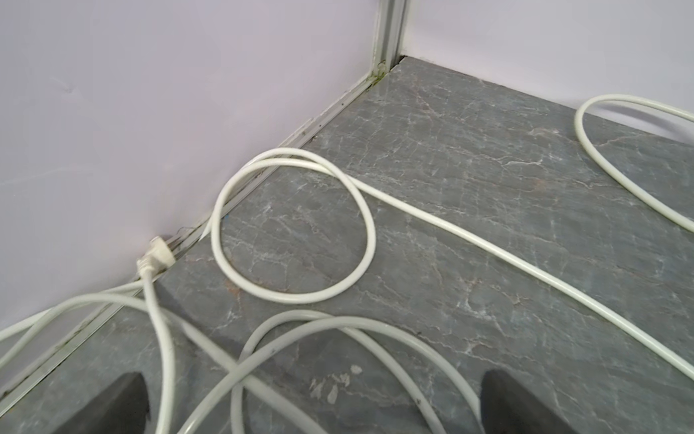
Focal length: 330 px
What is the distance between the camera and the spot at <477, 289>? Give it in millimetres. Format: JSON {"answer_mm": 280}
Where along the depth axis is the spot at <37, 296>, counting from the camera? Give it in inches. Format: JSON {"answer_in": 9.2}
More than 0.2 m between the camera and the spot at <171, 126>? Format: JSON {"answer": true}
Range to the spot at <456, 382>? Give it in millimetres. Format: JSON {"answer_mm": 226}
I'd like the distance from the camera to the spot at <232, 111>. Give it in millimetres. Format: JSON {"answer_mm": 330}
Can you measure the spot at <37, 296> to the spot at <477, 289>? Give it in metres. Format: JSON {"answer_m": 0.342}
